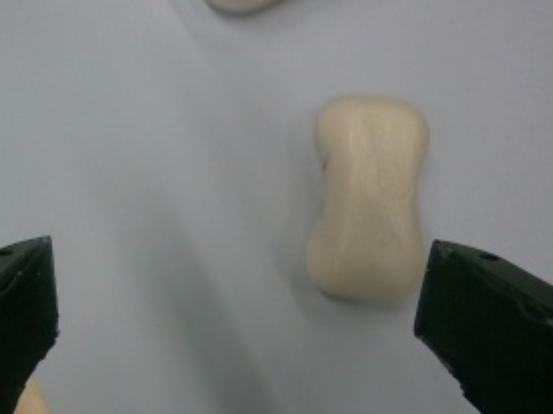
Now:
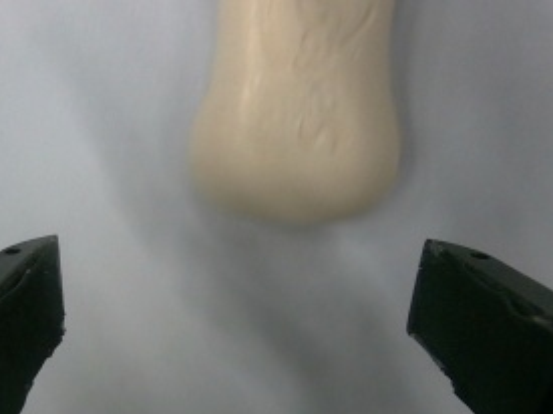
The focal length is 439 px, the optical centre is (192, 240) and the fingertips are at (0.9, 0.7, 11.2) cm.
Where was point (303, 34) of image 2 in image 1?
[380, 192]
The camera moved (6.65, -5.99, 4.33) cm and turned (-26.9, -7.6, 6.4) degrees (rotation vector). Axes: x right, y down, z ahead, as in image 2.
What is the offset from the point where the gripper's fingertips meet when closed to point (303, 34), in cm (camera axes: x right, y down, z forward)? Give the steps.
Match in image 1: (380, 192)
Lens distortion: small
Without the rotation = (380, 192) rotated by (26.9, 7.6, -6.4) degrees = (482, -95)
Disparity in x = 482 - 303 = 179 px
Pixels from centre = 482 - 192 = 290 px
Depth = (focal length × move right - pixels from centre × move ahead) / disparity = (439 × 6.65 - 290 × 4.33) / 179 = (2919.35 - 1255.7) / 179 = 1663.65 / 179 = 9.3 cm
Right of the camera = (x - centre x) × depth / focal length = (303 - 192) × 9.3 / 439 = 2.4 cm
Down from the camera = (y - centre y) × depth / focal length = (34 - 240) × 9.3 / 439 = -4.4 cm
Offset = (right, down, depth) - fingertips = (2.4, -4.4, 9.3) - (0.9, 0.7, 11.2) = (1.5, -5.1, -1.9) cm
Would closing now pinch that exact spot? no
